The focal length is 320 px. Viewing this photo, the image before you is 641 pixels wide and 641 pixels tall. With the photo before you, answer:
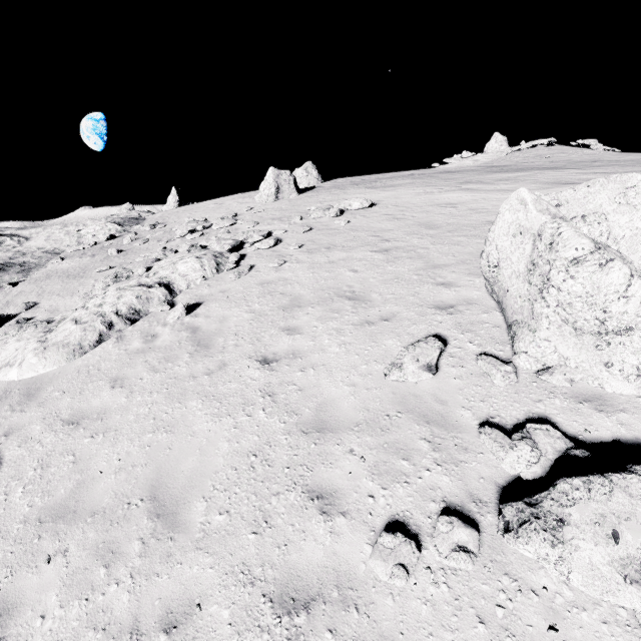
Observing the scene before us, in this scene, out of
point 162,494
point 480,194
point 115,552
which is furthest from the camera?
point 480,194

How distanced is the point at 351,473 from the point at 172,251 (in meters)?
14.5

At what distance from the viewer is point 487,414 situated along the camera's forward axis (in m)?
4.96

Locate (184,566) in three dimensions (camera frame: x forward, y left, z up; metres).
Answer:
(4.01, 1.70, -3.07)

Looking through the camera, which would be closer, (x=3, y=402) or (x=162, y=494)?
(x=162, y=494)

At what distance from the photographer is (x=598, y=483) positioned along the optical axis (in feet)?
11.3

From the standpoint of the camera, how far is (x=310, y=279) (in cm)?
1020

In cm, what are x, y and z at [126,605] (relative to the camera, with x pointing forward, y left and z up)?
(379, 229, -337)

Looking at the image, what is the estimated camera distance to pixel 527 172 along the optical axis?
19.5 metres

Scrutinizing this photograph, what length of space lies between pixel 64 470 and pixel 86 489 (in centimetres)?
80

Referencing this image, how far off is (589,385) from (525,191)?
330 cm

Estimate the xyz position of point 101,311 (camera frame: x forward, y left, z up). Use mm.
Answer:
(9859, 6732, 262)

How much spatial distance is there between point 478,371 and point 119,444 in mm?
6638

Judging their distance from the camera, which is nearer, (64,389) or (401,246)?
(64,389)

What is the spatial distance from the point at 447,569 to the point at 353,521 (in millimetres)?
1137

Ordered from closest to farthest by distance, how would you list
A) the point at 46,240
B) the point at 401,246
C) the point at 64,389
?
the point at 64,389
the point at 401,246
the point at 46,240

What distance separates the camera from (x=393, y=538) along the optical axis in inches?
146

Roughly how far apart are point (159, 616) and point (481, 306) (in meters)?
7.50

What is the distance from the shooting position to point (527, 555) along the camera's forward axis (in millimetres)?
3227

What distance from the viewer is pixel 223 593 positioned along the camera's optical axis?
12.1ft

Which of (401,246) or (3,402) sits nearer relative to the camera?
(3,402)

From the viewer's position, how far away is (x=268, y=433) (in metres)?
5.45

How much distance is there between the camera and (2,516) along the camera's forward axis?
16.7ft
